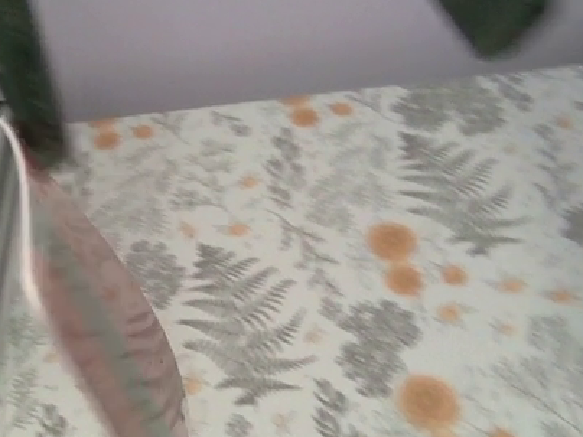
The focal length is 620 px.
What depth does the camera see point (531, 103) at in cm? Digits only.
66.1
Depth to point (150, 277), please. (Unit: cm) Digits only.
51.2
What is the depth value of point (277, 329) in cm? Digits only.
48.1
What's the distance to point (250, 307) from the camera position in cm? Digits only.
49.4
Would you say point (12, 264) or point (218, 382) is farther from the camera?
point (12, 264)
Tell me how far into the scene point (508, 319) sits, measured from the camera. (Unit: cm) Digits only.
49.5
